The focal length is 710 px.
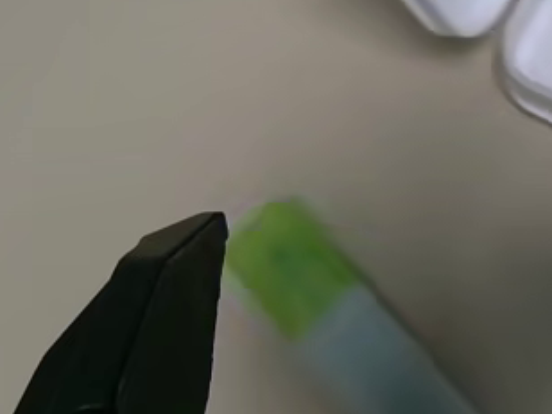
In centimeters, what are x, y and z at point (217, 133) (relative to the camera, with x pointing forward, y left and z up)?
(22.9, 1.8, 2.3)

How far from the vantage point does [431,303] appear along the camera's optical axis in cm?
19.4

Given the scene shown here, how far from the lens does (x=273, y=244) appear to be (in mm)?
205

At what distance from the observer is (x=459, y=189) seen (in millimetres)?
198

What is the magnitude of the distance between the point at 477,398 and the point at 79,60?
17.2 cm

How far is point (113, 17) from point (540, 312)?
0.172 m

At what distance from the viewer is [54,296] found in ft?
0.779

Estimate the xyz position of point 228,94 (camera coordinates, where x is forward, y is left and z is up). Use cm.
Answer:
(23.1, 1.5, 3.6)

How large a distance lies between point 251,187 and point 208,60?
47 mm

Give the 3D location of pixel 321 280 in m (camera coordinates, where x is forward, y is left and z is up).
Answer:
(0.198, -0.013, -0.021)

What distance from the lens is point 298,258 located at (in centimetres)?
20.2

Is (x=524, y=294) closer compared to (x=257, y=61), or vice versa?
(x=524, y=294)

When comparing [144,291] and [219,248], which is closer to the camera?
[144,291]

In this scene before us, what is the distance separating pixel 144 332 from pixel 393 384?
11.1cm

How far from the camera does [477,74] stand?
202mm

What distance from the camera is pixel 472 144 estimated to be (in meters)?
0.199

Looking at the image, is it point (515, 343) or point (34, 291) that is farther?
point (34, 291)

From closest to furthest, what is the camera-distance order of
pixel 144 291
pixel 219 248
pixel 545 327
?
1. pixel 144 291
2. pixel 219 248
3. pixel 545 327

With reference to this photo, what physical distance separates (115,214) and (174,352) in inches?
5.56

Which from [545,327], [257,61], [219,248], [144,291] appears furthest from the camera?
[257,61]

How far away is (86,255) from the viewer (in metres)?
0.236

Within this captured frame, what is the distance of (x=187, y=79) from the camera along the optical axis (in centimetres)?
23.7

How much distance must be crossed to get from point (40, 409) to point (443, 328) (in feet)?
0.435
